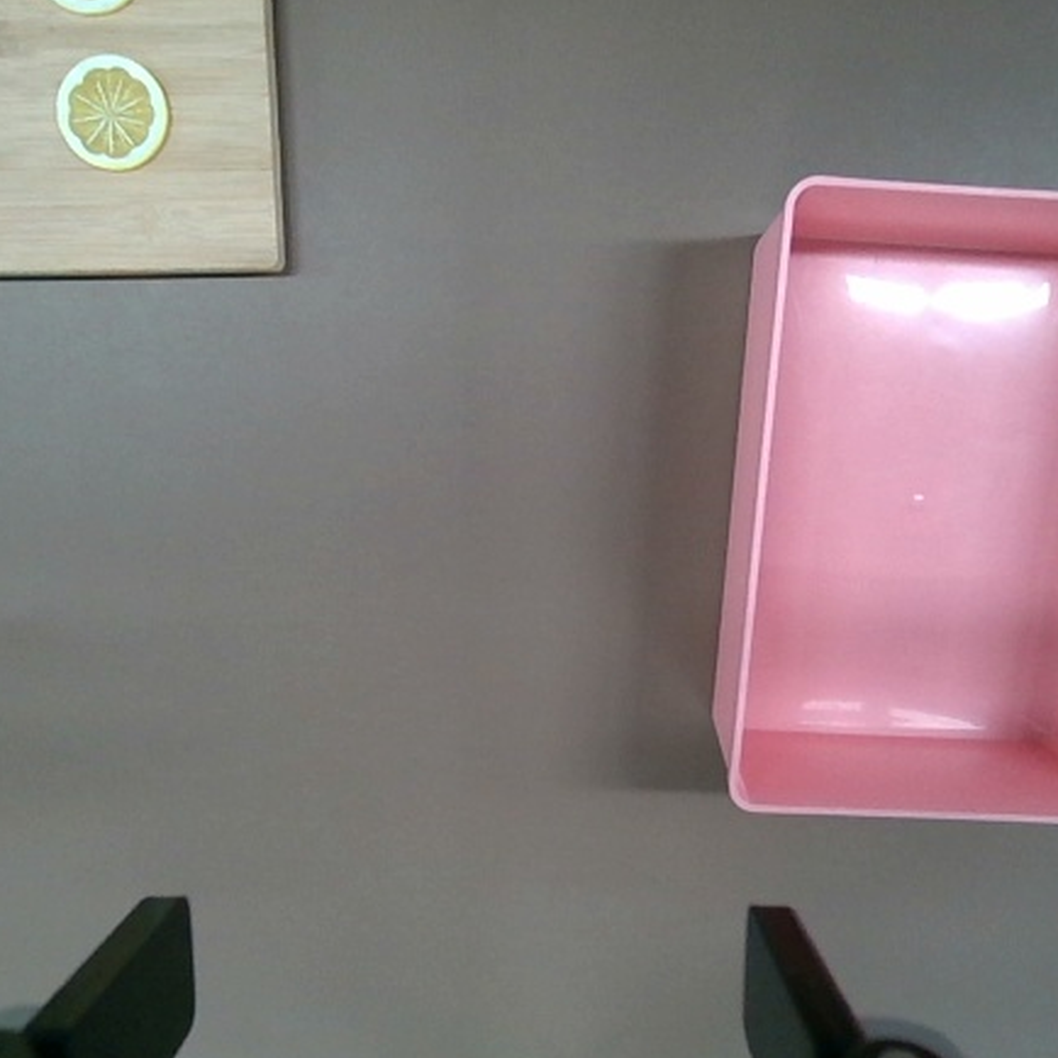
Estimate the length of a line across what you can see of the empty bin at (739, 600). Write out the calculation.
Actual span ~ 32.5 cm
Edge pixels: (968, 817), (1020, 190)
Span in pixels = sqrt((1020 - 968)**2 + (817 - 190)**2) = 629 px
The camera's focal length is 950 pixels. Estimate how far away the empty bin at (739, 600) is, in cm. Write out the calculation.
Depth = focal length * actual span / span in pixels = 950 * 32.5 / 629 = 49.1 cm
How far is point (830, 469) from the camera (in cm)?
56.7
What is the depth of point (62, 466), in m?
0.565
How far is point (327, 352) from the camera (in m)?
0.553
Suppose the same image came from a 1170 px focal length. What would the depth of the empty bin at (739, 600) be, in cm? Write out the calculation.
Depth = focal length * actual span / span in pixels = 1170 * 32.5 / 629 = 60.5 cm
